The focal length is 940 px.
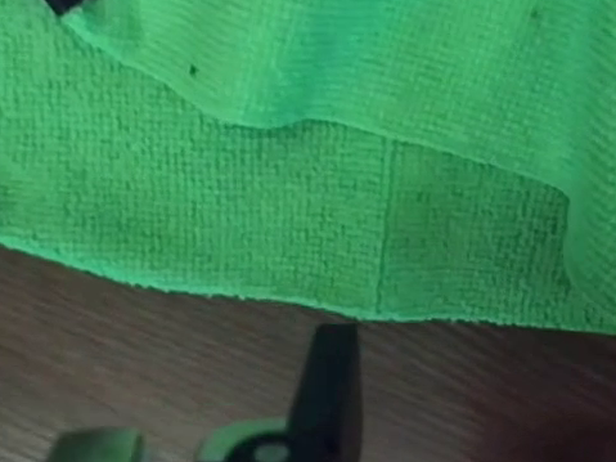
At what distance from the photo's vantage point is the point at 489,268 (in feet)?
0.75

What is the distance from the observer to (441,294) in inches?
9.12

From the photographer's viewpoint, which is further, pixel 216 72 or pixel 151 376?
pixel 151 376

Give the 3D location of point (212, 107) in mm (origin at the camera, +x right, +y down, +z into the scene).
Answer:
(-20, -27, 215)

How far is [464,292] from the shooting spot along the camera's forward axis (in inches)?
9.11

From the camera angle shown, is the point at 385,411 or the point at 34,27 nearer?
the point at 34,27

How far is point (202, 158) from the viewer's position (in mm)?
230

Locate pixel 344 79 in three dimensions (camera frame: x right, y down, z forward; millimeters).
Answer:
(8, -34, 215)

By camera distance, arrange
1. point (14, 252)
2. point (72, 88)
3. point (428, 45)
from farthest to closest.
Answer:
point (14, 252) → point (72, 88) → point (428, 45)

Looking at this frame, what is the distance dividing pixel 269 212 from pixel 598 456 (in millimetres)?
109

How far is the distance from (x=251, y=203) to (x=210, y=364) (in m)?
0.05

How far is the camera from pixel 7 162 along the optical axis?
238mm

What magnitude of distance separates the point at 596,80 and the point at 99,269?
0.13 metres

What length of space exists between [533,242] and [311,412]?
0.11 metres

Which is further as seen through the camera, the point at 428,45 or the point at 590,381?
the point at 590,381

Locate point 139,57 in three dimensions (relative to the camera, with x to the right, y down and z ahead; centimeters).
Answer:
(-3.6, -3.8, 21.8)

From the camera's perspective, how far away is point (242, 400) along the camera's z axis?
0.25m

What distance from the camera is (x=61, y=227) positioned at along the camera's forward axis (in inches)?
9.46

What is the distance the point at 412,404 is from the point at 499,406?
0.076 feet

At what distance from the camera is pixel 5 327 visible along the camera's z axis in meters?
0.26

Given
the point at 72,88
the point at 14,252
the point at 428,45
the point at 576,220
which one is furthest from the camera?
the point at 14,252

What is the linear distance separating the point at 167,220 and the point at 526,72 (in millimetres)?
94

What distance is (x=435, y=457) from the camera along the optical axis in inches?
9.89
